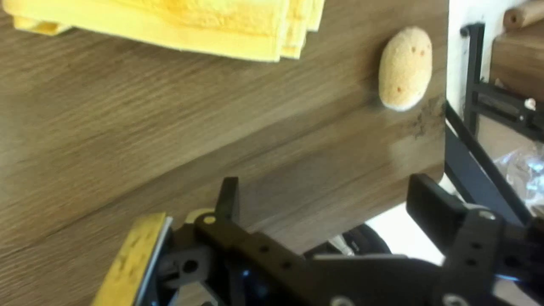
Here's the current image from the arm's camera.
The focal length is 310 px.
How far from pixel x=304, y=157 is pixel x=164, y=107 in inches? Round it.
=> They're about 5 in apart.
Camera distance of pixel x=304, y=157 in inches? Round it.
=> Somewhere near 11 in.
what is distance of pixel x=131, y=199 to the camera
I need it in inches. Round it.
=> Close to 10 in.
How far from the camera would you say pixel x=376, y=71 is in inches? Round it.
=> It's roughly 10 in from the lens.
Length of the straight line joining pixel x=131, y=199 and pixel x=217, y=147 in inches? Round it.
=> Roughly 3 in.
